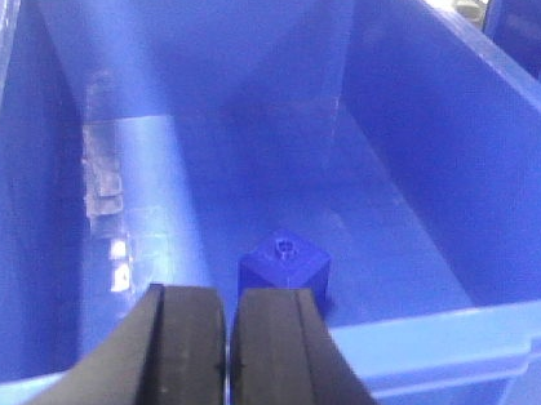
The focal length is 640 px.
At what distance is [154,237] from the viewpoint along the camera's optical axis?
0.531 m

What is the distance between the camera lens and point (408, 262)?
0.518m

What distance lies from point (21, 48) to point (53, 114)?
0.105 meters

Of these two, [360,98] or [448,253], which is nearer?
[448,253]

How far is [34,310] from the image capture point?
391 mm

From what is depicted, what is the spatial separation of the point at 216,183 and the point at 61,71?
0.627 ft

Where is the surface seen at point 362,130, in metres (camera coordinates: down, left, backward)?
(-0.073, -0.093, -0.662)

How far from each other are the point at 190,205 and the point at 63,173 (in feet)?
0.401

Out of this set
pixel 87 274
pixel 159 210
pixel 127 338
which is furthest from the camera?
pixel 159 210

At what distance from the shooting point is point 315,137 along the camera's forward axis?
2.158 ft

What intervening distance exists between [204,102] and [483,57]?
315 millimetres

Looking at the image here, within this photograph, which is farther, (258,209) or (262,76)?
(262,76)

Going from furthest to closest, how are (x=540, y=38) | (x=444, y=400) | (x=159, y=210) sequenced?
1. (x=540, y=38)
2. (x=159, y=210)
3. (x=444, y=400)

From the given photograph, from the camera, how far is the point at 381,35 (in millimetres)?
598

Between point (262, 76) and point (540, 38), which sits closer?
point (540, 38)

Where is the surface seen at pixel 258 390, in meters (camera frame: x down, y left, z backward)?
(0.025, 0.002, -0.085)

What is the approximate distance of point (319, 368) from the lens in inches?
3.60

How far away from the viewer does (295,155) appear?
0.632 metres

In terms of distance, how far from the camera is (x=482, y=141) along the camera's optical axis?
0.458 metres

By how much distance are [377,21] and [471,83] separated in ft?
0.548

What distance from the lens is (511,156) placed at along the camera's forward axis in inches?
16.88

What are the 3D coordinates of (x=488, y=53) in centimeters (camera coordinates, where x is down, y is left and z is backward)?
(-10.2, -14.8, -45.0)

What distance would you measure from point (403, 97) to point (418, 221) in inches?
4.27
